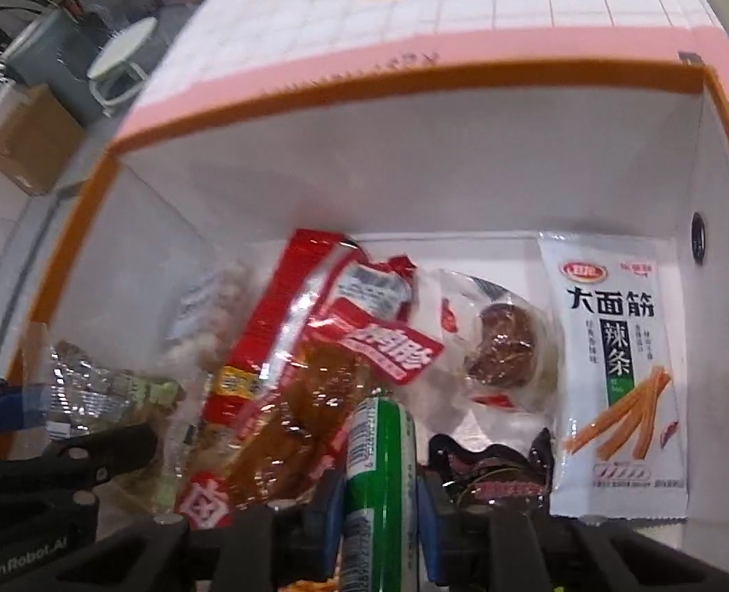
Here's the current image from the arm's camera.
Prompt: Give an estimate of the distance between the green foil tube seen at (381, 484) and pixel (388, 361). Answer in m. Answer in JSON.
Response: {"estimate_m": 0.090}

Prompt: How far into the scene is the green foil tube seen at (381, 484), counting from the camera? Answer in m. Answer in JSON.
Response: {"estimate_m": 0.121}

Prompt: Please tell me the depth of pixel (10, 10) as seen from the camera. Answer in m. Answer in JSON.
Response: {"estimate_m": 1.436}

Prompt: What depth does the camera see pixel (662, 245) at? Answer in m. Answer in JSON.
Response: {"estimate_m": 0.233}

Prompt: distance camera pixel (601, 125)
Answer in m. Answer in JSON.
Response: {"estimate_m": 0.185}

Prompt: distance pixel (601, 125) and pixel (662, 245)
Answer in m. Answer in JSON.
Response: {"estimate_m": 0.085}

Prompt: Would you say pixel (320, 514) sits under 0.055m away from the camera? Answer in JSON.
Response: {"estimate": false}

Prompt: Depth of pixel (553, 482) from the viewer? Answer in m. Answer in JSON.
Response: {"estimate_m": 0.180}

